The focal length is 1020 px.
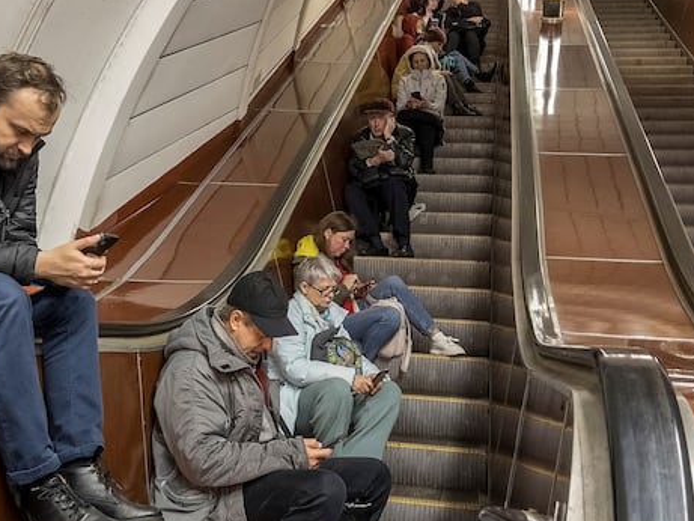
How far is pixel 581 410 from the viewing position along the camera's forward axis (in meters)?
2.33

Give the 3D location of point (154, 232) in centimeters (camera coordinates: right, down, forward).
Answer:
(-118, -17, 613)

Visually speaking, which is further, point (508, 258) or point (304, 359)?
point (508, 258)

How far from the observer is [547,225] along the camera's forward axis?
5.17m

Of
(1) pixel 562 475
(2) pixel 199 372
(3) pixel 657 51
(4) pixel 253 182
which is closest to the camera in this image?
(1) pixel 562 475

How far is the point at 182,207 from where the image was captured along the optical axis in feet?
22.1

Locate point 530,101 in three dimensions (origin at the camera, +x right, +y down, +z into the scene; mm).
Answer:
(1257, -1094, 7075)

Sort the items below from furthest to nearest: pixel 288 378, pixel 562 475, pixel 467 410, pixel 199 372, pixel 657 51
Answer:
pixel 657 51, pixel 467 410, pixel 288 378, pixel 199 372, pixel 562 475

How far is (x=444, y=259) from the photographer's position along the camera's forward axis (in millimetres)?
6527

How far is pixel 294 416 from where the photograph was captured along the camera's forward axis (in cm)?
395

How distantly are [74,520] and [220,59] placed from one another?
7.20 meters

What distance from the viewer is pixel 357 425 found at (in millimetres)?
4011

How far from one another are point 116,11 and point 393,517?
4.45 m

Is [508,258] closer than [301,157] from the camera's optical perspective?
Yes

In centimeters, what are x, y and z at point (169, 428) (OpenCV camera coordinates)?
(-58, 55, 328)

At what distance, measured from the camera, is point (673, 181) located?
23.1 feet

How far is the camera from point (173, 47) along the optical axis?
8.03 meters

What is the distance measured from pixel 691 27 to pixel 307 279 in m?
6.64

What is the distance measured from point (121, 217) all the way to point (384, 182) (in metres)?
2.29

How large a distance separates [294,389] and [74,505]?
5.09 feet

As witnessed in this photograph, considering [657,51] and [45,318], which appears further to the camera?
[657,51]

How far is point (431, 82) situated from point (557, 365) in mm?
5671

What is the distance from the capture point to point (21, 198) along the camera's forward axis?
2.72m
